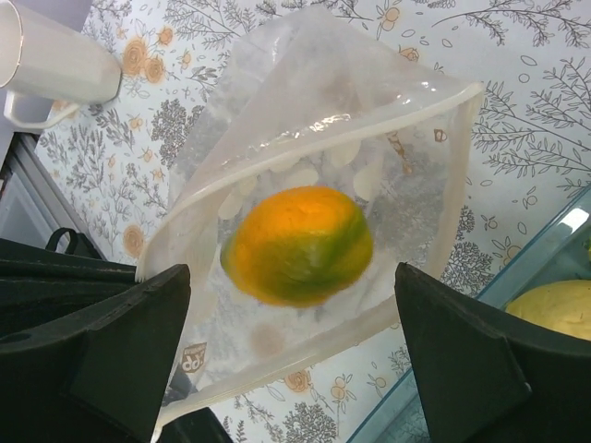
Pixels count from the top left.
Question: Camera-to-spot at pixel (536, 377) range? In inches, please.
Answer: about 2.4in

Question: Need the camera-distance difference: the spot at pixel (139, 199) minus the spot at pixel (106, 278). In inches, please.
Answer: about 11.8in

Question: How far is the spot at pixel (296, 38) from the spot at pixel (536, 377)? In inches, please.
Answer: about 12.3in

